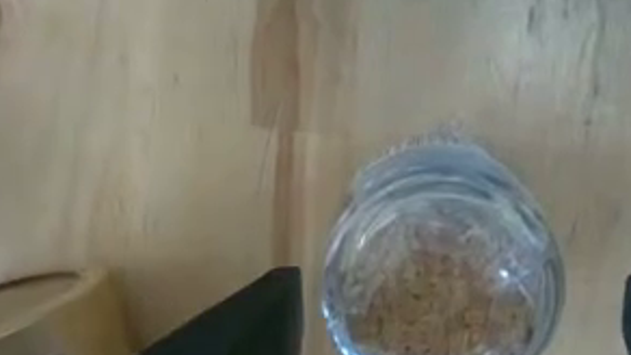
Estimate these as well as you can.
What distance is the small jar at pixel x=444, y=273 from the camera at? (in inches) 3.5 inches
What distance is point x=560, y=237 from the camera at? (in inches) 6.1 inches
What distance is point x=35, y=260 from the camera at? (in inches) 6.8 inches
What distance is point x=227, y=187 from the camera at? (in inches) 6.4 inches
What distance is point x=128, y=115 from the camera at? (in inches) 6.4 inches
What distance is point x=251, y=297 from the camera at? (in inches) 3.8 inches
